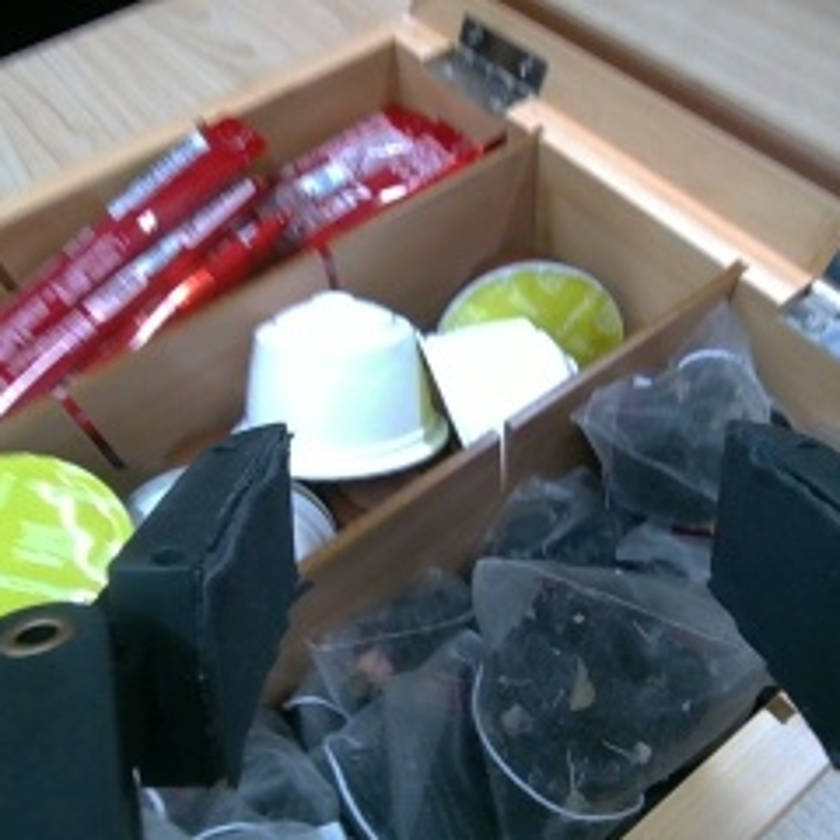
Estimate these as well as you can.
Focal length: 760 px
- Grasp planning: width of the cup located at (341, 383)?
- about 4.5 cm
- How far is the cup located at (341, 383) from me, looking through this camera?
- about 16.8 cm
